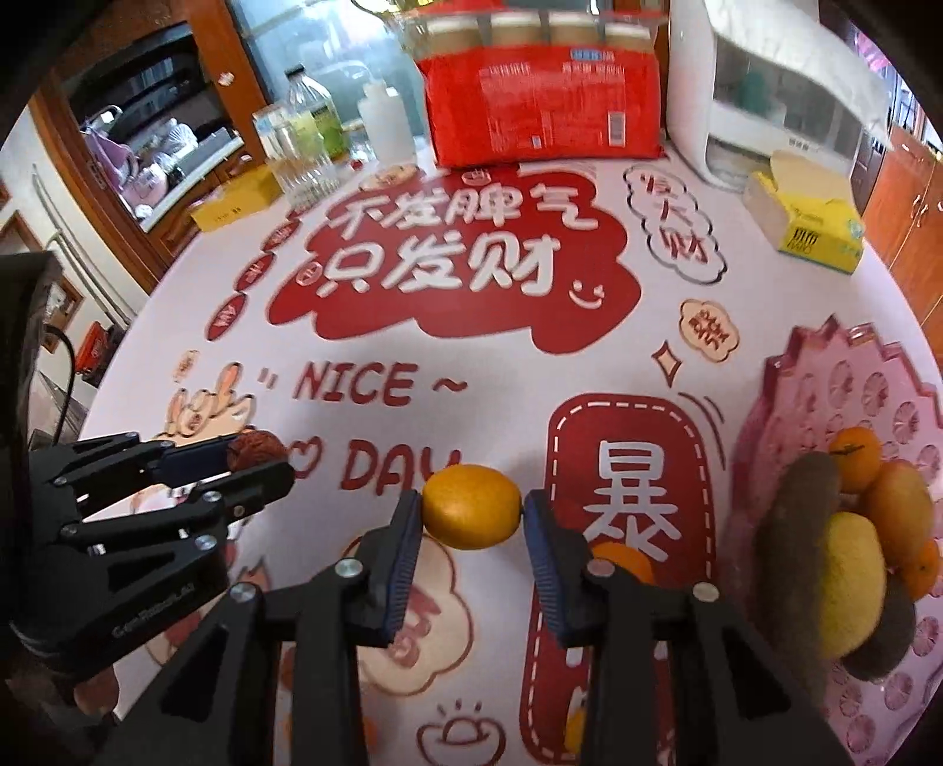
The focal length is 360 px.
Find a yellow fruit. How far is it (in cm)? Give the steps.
Pixel: (470, 504)
Endpoints: (471, 465), (471, 549)
Size in pixels = 549 - 465 = 84 px
Physical size ~ 2.9 cm
Distance = focal length * physical size / size in pixels = 360 * 2.9 / 84 = 12.4 cm
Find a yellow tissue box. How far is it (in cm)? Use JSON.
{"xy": [250, 192], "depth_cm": 40.7}
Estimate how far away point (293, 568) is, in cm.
17.6
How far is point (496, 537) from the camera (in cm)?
11.5
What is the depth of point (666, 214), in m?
0.278
